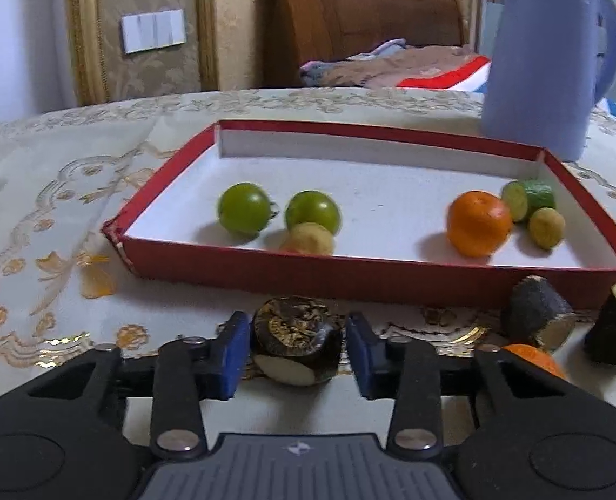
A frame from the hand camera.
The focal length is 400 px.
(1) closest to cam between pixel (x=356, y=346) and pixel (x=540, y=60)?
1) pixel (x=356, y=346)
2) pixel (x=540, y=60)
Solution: 1
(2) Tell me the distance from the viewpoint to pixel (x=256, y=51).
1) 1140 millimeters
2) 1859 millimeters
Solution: 1
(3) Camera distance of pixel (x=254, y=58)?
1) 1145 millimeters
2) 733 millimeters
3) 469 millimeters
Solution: 1
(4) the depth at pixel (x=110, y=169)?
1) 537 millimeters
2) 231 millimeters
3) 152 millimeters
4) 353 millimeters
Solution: 4
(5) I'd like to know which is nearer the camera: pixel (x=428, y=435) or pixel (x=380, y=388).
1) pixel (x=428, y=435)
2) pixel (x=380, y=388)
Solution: 1
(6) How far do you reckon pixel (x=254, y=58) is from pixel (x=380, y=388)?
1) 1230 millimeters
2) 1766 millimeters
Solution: 1
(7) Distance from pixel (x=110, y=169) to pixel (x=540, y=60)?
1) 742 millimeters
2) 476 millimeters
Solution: 2
